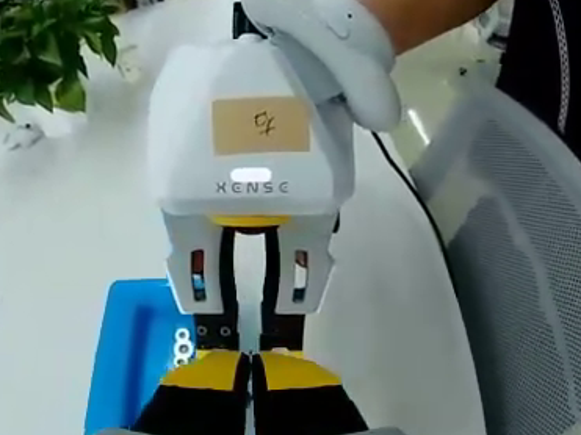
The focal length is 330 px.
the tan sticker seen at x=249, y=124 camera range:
9 centimeters
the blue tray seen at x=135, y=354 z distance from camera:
29 centimeters
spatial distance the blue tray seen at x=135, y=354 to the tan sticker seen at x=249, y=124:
30 centimeters
